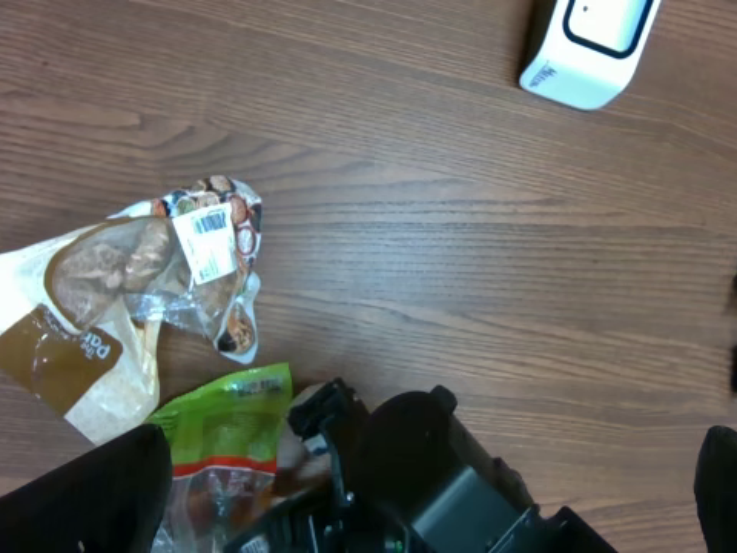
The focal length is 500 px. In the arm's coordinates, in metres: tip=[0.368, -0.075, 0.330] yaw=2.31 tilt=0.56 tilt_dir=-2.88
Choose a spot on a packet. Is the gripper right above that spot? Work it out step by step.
Packet: at (57, 307)
Spot straight below the gripper: (312, 331)
Gap right in the picture ≈ -0.169 m
Gap up in the picture ≈ 0.019 m
Picture right, in the arm's axes = (cos(yaw), sin(yaw)) = (cos(2.31), sin(2.31)) = (-0.674, 0.739)
Picture up, in the arm's axes = (-sin(yaw), cos(yaw)) = (-0.739, -0.674)
Move = gap right * picture right + gap up * picture up = -0.169 * (-0.674, 0.739) + 0.019 * (-0.739, -0.674) = (0.100, -0.138) m
Target = tip + move = (0.368, -0.075) + (0.100, -0.138) = (0.468, -0.213) m
Length of the move = sqrt(0.100^2 + (-0.138)^2) = 0.170 m
Lined up (within 0.02 m)? 0.170 >= 0.02, so no
